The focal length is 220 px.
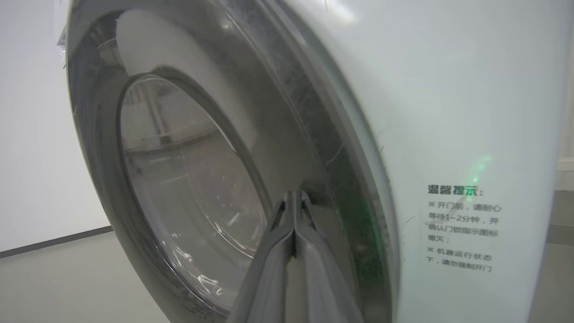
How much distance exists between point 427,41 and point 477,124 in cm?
4.4

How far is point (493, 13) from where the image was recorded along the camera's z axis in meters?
0.081

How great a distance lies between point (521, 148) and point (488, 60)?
0.040 metres

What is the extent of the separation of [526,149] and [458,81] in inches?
1.62

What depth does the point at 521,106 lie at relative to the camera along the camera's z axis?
3.40 inches

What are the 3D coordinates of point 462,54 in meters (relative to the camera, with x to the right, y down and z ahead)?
(0.077, -0.054, 0.092)

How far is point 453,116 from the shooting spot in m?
0.101

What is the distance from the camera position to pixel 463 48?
0.299 ft

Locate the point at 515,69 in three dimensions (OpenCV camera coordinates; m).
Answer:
(0.093, -0.044, 0.083)

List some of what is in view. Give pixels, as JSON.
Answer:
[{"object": "washing machine door", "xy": [189, 179]}]

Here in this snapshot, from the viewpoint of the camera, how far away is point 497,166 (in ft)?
0.319

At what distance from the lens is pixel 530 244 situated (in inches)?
3.81

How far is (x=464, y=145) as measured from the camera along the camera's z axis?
0.103 meters

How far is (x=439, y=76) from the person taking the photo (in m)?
0.100
